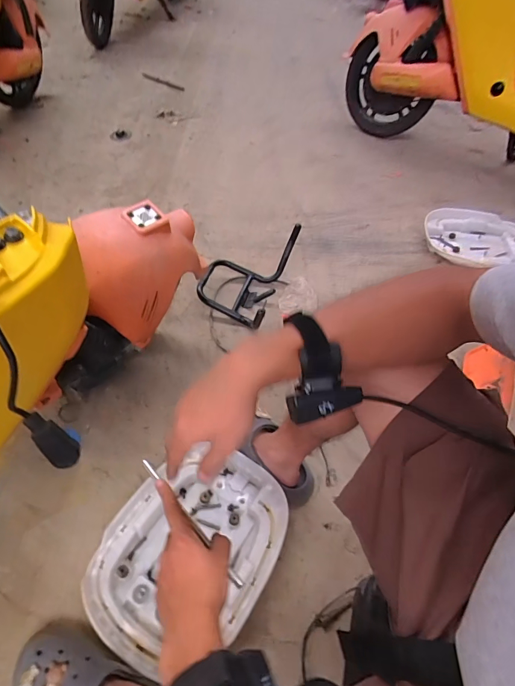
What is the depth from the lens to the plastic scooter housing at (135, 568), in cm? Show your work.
Opposite edges: (252, 461), (121, 659)
Real size across the line of sight ≈ 41.7 cm
Apparent size = √((252 − 121)² + (659 − 461)²) = 237 px
Focal length ≈ 380 px
Distance from the camera = focal length × real size ÷ apparent size = 380 × 41.7 ÷ 237 = 66.9 cm
